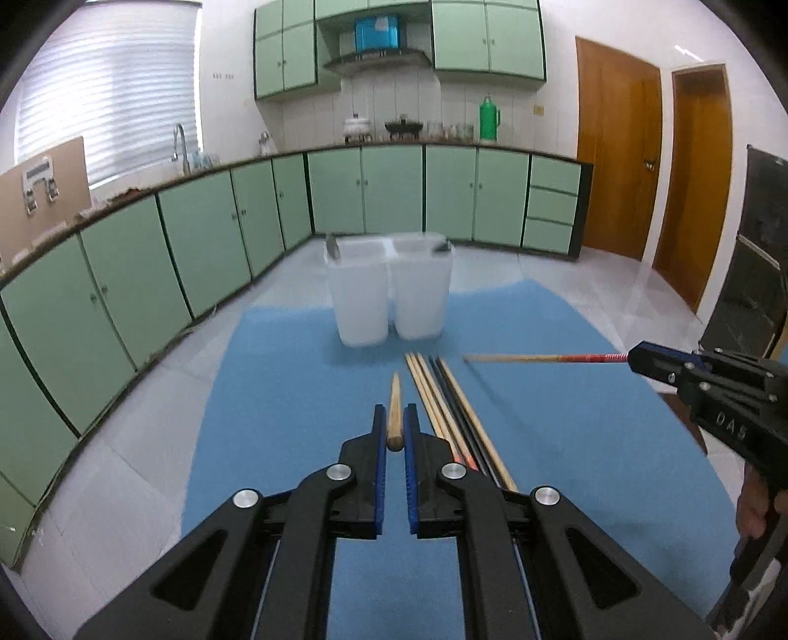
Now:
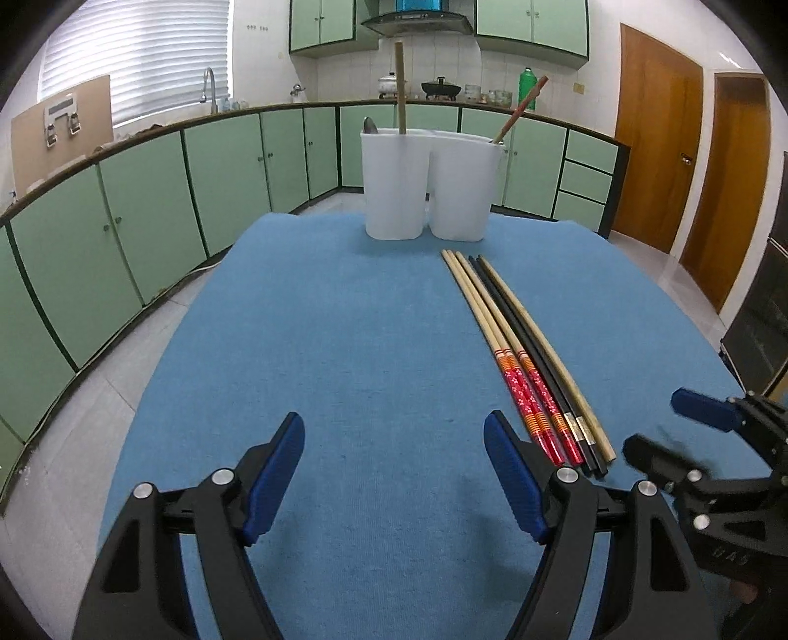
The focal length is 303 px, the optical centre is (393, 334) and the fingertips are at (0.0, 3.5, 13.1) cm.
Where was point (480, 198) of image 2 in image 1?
[437, 302]
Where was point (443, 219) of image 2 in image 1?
[405, 321]
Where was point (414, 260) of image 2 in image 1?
[381, 368]
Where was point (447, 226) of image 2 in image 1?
[409, 326]
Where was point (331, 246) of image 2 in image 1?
[309, 355]
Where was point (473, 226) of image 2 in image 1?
[432, 324]
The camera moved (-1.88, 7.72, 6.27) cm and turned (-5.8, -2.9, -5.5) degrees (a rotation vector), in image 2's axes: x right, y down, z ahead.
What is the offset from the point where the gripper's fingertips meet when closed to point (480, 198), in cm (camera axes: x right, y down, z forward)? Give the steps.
In image 1: (437, 302)
Lens distortion: too large to triangulate
Depth by eye ~ 29.4 cm
Right of the camera ~ 9.4 cm
Down from the camera ~ -14.8 cm
From the fingertips = (right, down, depth) - fingertips = (9.4, -14.8, 29.4) - (0.0, 3.5, 13.1) = (9.4, -18.3, 16.3) cm
Would closing now pinch that exact spot? no
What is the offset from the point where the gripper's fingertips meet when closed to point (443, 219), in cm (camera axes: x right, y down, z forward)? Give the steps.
In image 1: (405, 321)
Lens distortion: too large to triangulate
Depth by eye ~ 31.8 cm
Right of the camera ~ 5.5 cm
Down from the camera ~ -12.9 cm
From the fingertips = (right, down, depth) - fingertips = (5.5, -12.9, 31.8) - (0.0, 3.5, 13.1) = (5.5, -16.4, 18.7) cm
Would closing now pinch that exact spot? no
